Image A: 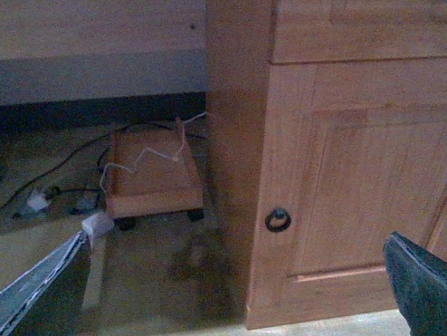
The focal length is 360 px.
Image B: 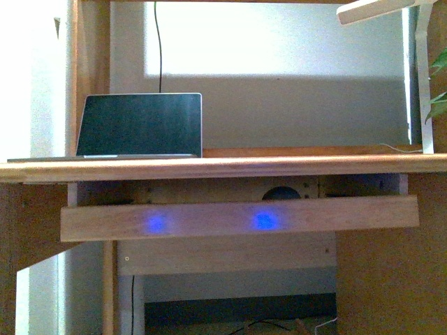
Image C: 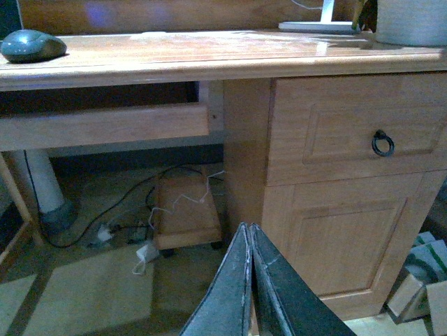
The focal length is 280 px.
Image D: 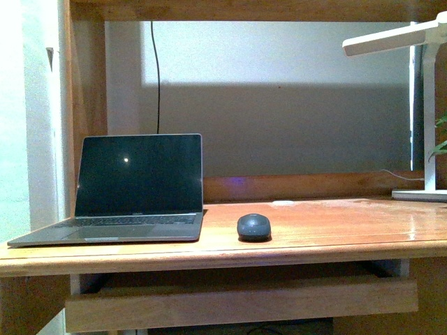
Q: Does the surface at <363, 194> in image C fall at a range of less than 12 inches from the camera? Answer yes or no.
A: no
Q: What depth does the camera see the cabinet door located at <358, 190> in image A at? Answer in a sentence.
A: The depth is 22.4 inches.
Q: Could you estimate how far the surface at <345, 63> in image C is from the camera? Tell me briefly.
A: Estimated at 15.6 inches.
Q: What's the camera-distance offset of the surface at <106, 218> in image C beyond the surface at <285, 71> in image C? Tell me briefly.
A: Close to 36.4 inches.
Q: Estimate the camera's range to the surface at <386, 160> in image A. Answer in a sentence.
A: The surface at <386, 160> in image A sits about 21.5 inches away.
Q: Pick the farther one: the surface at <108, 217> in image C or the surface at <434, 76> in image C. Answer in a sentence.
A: The surface at <108, 217> in image C lies farther out.
